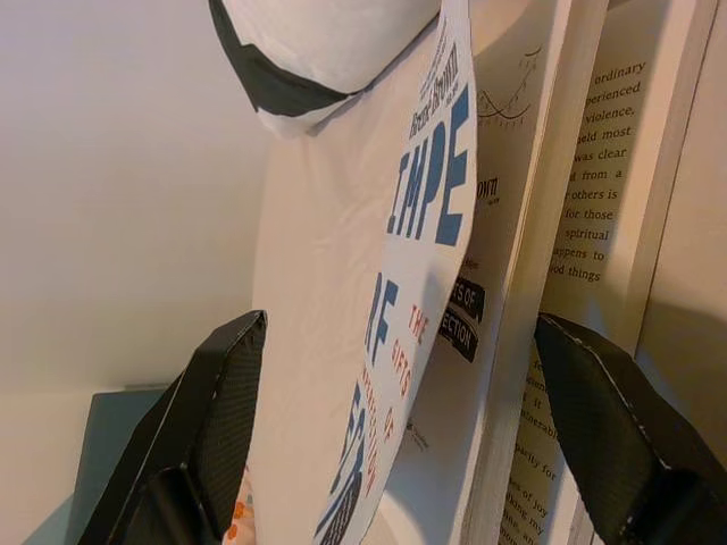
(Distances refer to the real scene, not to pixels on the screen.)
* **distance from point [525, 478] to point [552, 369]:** 3.4 cm
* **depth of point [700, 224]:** 9.8 cm
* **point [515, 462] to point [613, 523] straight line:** 3.9 cm
